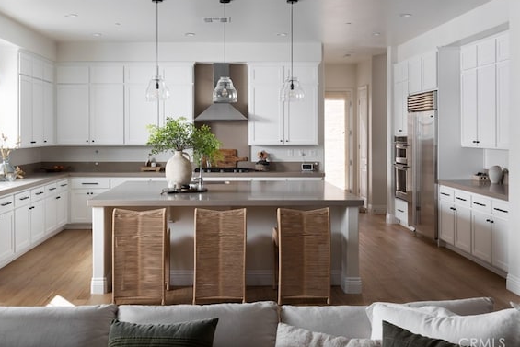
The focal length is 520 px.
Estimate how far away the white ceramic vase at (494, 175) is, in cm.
618.4
